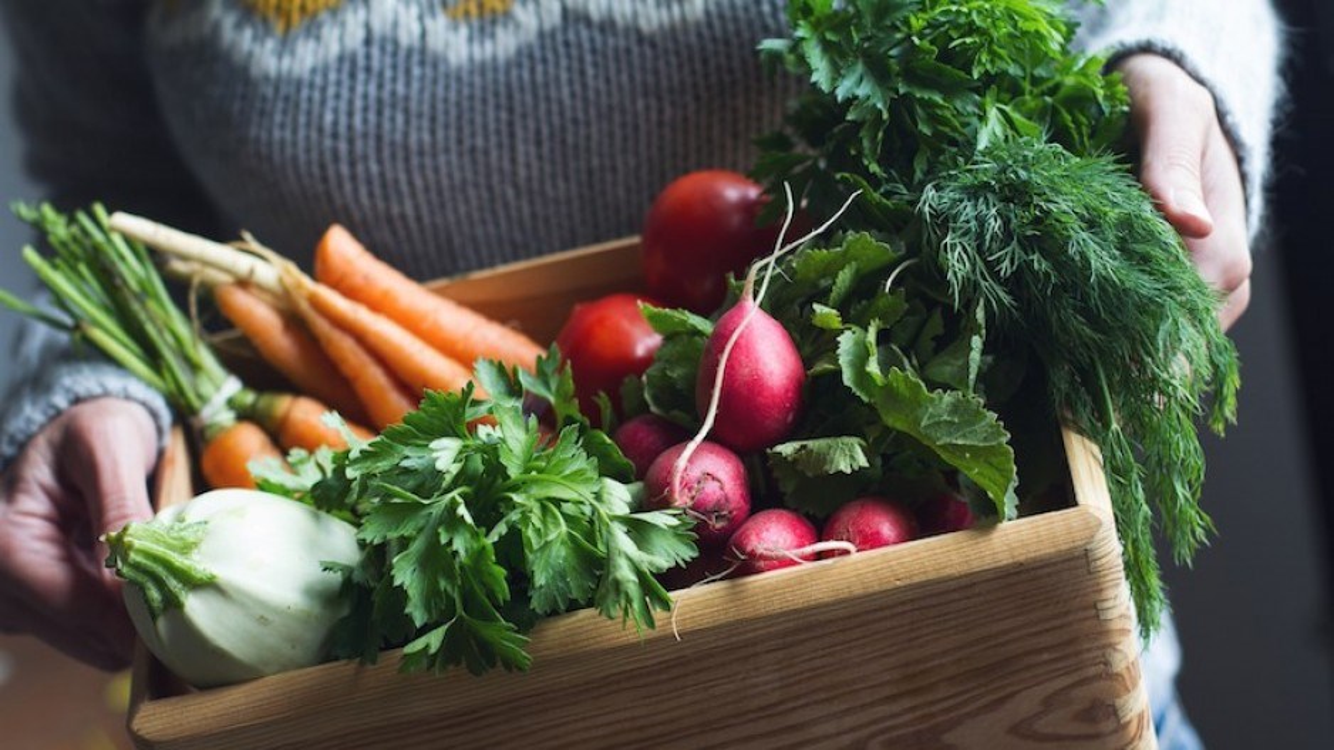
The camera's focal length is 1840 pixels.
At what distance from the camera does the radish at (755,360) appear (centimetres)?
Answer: 78.5 cm
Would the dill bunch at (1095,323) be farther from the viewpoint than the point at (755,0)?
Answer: no
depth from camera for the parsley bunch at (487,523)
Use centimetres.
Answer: 75.5 cm
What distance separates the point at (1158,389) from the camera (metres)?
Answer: 0.787 m
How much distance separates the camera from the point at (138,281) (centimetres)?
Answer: 101.1 cm
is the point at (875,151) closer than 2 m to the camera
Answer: yes
